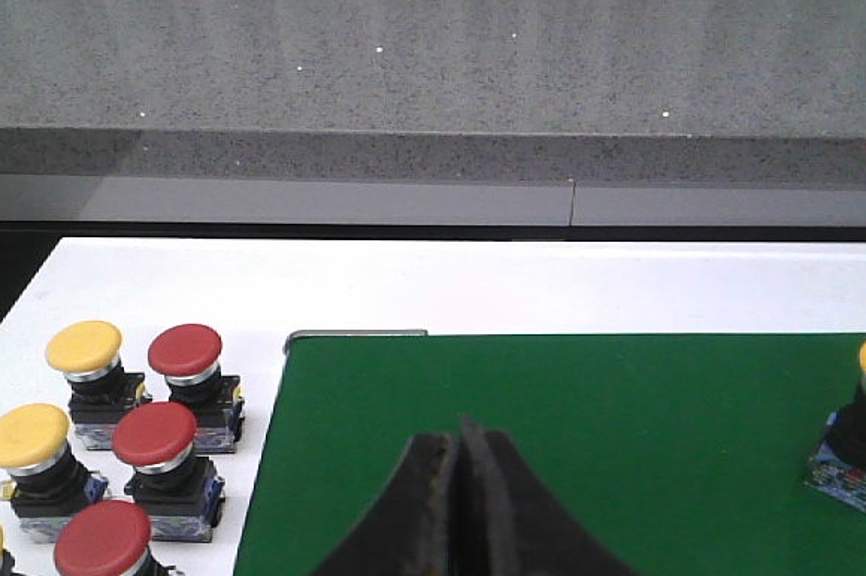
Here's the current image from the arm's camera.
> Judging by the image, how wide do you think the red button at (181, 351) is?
3.7 centimetres.
